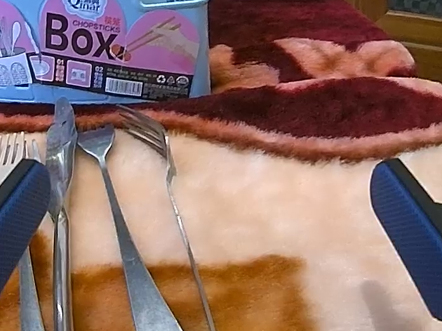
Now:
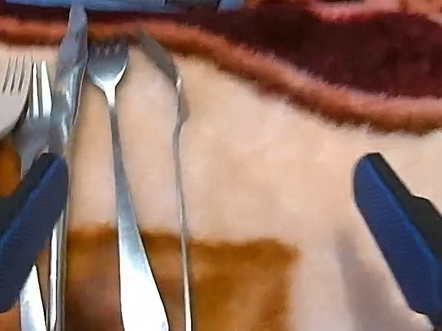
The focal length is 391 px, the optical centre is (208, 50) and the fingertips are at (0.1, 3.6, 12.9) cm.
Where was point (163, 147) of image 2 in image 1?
[157, 199]
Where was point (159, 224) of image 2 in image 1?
[163, 257]
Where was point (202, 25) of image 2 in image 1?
[177, 110]
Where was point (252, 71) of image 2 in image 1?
[228, 136]
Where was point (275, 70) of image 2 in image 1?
[248, 132]
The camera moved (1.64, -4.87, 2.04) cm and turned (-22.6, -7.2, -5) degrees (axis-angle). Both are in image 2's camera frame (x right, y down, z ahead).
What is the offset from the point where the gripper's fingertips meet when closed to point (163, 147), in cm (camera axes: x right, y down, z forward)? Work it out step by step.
In image 1: (157, 199)
Lens distortion: significant, but it mostly cancels in the depth
With the camera's turn undone = (157, 199) rotated by (22.6, 7.2, 5) degrees = (203, 35)
Shift in y = 35 − 147 = -112 px
Pixels from centre = 35 − 50 = -15 px
Depth = (focal length × move down − pixels from centre × move ahead) ÷ shift = (391 × (-4.87) − (-15) × 2.04) ÷ (-112) = (-1904.17 − (-30.6)) ÷ (-112) = -1873.57 ÷ (-112) = 16.7 cm
Right of the camera = (x − centre x) × depth ÷ focal length = (163 − 208) × 16.7 ÷ 391 = -1.9 cm
Down from the camera = (y − centre y) × depth ÷ focal length = (147 − 50) × 16.7 ÷ 391 = 4.1 cm
Offset = (right, down, depth) − fingertips = (-1.9, 4.1, 16.7) − (0.1, 3.6, 12.9) = (-2.0, 0.5, 3.8) cm
Between the fingers? no
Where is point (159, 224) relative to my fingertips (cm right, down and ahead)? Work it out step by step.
In image 1: (163, 257)
Lens distortion: significant, but it mostly cancels in the depth
With the camera's turn undone = (163, 257) rotated by (22.6, 7.2, 5) degrees = (206, 83)
Shift in y = 83 − 224 = -141 px
Pixels from centre = 83 − 50 = 33 px
Depth = (focal length × move down − pixels from centre × move ahead) ÷ shift = (391 × (-4.87) − 33 × 2.04) ÷ (-141) = (-1904.17 − 67.32) ÷ (-141) = -1971.49 ÷ (-141) = 14.0 cm
Right of the camera ≈ -1.9 cm
Down from the camera ≈ 6.7 cm
Offset = (right, down, depth) − fingertips = (-1.9, 6.7, 14.0) − (0.1, 3.6, 12.9) = (-2.0, 3.1, 1.1) cm
Between the fingers? no
